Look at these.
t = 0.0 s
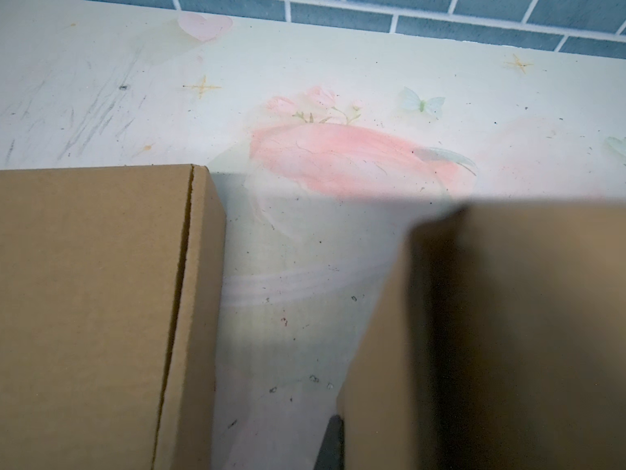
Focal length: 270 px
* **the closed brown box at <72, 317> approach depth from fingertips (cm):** 2.9
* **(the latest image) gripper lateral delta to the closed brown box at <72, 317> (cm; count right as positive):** -10.7
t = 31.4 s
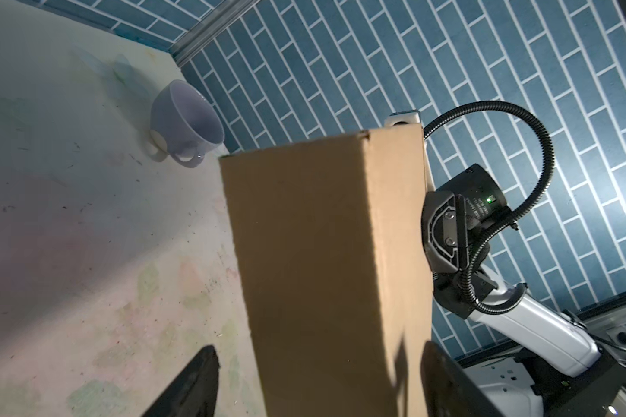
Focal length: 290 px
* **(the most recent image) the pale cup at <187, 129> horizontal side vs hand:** left
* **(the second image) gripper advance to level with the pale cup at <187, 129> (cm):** 37.5
